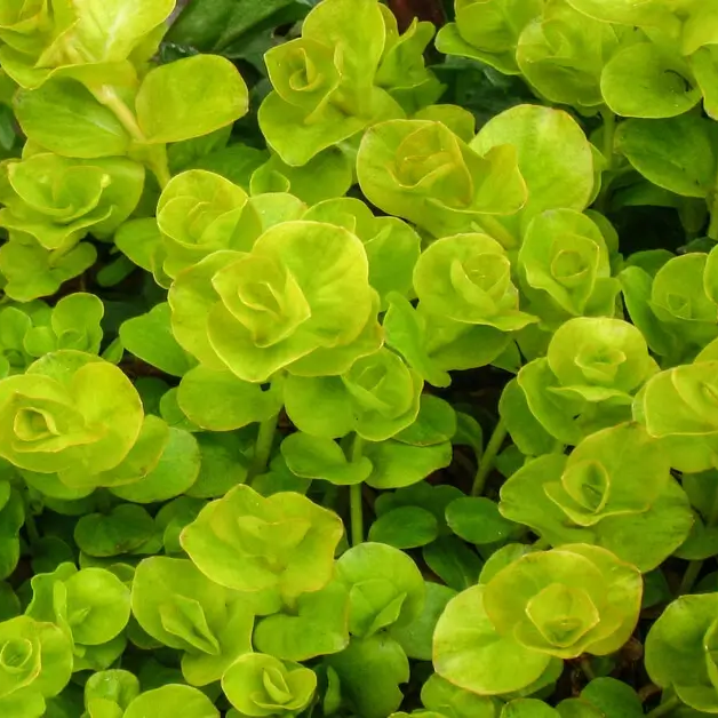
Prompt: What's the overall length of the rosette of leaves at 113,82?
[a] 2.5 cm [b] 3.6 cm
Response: [b]

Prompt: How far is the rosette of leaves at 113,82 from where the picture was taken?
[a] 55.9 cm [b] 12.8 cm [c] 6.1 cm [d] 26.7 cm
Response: [d]

